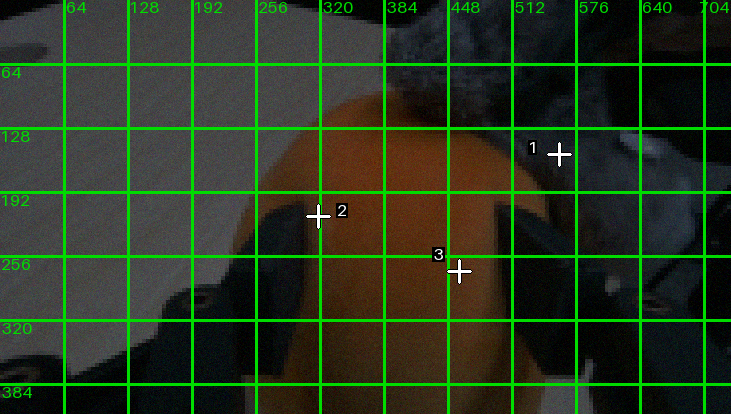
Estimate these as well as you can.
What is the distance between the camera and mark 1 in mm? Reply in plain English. 114 mm, roughly.
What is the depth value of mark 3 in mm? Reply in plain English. About 83 mm.
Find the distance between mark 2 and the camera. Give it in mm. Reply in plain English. Roughly 91 mm.
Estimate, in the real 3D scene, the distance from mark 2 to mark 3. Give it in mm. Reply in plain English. 35 mm
